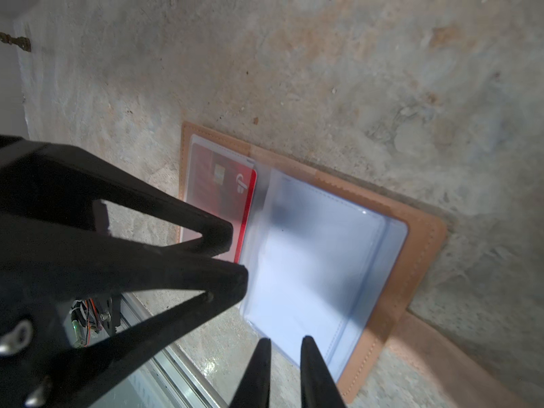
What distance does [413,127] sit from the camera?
0.294 ft

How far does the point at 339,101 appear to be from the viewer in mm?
106

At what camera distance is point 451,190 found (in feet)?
0.277

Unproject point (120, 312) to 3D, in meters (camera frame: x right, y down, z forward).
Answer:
(-0.194, 0.131, 0.295)

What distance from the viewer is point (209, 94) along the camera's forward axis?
0.154m

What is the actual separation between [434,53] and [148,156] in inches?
8.25

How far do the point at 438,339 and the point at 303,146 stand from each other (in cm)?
10.2

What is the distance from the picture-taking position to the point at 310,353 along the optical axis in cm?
7.8

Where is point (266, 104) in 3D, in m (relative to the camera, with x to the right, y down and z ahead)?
(-0.003, -0.050, 0.129)

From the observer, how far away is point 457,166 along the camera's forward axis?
83 mm

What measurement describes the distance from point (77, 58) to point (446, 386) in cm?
39.8

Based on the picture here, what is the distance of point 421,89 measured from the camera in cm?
8.7

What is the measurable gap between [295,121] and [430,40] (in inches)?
2.36

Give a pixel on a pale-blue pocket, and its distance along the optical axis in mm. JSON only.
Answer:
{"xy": [320, 264], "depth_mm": 118}

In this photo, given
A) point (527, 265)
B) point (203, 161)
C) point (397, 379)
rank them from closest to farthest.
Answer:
point (527, 265) → point (397, 379) → point (203, 161)

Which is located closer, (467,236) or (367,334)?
(467,236)

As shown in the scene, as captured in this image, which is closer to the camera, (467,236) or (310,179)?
(467,236)

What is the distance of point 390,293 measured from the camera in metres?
0.100
